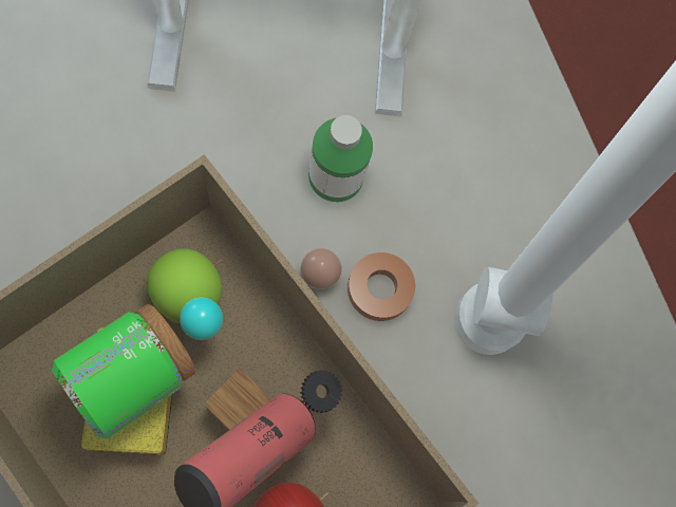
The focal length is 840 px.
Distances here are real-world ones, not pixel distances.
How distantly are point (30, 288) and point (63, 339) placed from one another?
102 millimetres

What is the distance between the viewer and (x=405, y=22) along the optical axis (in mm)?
884

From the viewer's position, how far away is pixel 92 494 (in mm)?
810

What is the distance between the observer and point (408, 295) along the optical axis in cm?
87.4

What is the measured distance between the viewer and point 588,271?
917mm

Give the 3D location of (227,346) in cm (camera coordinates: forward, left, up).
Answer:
(86.0, 11.2, -9.5)

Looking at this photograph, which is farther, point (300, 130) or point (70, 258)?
point (300, 130)

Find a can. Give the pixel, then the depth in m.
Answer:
(245, 454), 0.710 m

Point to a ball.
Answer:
[201,318]

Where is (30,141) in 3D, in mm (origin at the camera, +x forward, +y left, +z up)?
(906, 330, 121)

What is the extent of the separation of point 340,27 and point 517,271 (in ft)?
1.326

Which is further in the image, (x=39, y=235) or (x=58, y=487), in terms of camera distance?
(x=39, y=235)

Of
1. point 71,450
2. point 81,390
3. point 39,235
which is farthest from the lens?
point 39,235

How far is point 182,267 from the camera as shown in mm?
803

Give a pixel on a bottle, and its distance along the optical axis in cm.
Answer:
[339, 158], 82.4 cm

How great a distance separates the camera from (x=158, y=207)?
0.806 m

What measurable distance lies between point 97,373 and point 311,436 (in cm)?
19.9

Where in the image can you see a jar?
(124, 370)

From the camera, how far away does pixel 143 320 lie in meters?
0.751

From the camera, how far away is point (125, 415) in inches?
28.87

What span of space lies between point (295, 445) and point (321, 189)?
0.278 m
